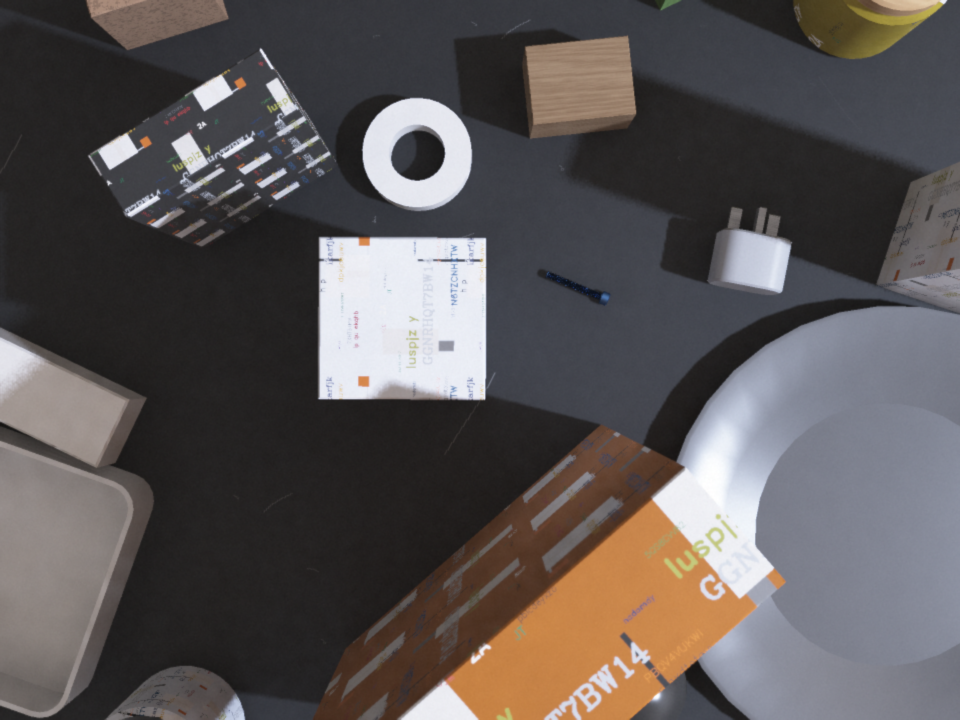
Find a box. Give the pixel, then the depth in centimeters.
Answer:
(563, 601), 44.5 centimeters

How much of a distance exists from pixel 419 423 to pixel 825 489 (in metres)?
0.24

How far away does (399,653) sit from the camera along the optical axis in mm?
575

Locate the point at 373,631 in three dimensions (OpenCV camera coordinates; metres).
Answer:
(-0.059, 0.151, 0.722)

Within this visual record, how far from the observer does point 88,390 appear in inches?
28.17

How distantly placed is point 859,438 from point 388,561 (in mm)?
281

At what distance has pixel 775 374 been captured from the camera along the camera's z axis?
0.74 metres

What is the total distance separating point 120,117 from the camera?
75.5 centimetres

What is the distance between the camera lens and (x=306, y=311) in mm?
755

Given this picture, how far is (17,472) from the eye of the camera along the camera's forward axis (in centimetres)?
75.2

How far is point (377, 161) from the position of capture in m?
0.74

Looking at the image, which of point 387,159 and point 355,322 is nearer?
point 355,322

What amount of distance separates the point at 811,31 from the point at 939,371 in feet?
0.68

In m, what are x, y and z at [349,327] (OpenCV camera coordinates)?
(-0.055, -0.014, 0.553)

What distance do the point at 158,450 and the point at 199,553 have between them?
0.06 m

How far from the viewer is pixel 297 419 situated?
75.5 cm

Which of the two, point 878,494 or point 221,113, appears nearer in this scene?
point 221,113

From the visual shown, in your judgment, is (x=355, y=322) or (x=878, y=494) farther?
(x=878, y=494)
